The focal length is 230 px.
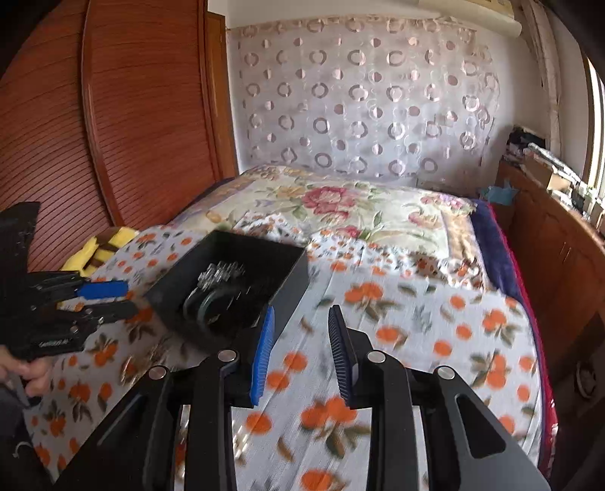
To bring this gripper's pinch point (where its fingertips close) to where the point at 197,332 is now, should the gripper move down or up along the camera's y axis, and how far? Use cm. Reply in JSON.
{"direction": "down", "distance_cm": 2.3}

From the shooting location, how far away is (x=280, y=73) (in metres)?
1.58

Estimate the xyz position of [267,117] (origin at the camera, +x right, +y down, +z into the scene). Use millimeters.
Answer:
(-313, -1283, 1887)

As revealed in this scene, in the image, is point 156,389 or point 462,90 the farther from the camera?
point 462,90

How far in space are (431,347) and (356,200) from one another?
37.47 inches

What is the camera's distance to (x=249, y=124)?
198.2cm

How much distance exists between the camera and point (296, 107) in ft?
5.76

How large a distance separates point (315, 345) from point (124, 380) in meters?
0.21

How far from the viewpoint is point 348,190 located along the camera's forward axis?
116.0 cm

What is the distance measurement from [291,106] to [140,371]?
2.14m

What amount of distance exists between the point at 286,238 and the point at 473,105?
1.85 meters

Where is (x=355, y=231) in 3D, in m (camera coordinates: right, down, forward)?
(0.201, -0.086, 0.856)

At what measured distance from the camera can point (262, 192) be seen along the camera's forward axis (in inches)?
45.34

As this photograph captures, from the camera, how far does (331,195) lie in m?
1.12

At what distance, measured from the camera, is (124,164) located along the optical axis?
0.70m

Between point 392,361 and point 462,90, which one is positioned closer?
point 392,361

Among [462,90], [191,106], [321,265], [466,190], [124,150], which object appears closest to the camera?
[321,265]

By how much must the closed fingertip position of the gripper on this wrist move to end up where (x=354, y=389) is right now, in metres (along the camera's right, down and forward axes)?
(0.017, 0.010, -0.060)

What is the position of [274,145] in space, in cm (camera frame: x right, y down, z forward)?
(-25.9, -104.6, 204.3)

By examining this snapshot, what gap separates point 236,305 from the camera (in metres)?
0.24

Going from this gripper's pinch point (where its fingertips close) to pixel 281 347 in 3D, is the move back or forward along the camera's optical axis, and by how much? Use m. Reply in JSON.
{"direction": "forward", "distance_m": 0.079}

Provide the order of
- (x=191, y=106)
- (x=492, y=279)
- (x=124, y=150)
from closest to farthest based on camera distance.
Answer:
(x=492, y=279) < (x=124, y=150) < (x=191, y=106)

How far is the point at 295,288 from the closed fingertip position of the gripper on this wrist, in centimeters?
9.9

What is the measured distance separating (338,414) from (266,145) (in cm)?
228.2

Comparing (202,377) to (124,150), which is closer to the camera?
(202,377)

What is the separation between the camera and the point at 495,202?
117.8 cm

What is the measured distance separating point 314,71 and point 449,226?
163.9cm
